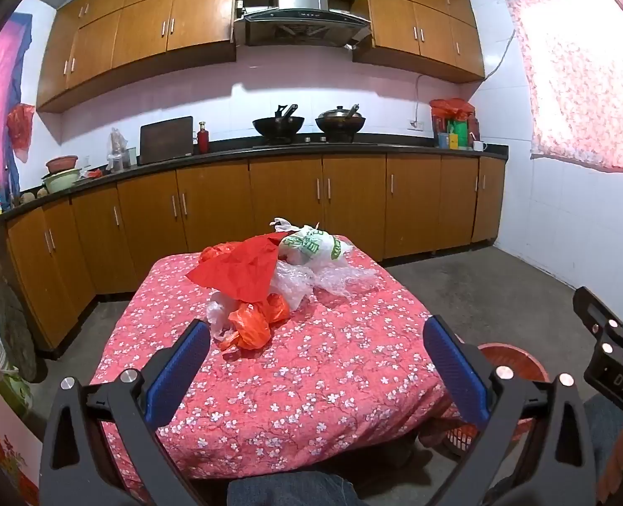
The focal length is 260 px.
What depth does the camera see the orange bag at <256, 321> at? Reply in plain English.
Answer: The camera is 32.0 centimeters from the orange bag at <256, 321>.
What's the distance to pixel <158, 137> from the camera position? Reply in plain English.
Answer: Roughly 144.7 centimeters from the viewpoint.
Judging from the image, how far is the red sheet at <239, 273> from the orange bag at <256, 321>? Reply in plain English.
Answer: Roughly 8.2 centimeters.
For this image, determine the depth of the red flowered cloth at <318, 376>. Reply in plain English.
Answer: Maybe 29.0 centimeters.
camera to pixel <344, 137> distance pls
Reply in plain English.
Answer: About 150.7 centimeters.
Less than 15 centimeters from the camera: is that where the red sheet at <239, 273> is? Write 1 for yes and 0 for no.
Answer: 0
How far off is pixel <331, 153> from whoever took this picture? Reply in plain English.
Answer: It's 128.1 centimeters away.
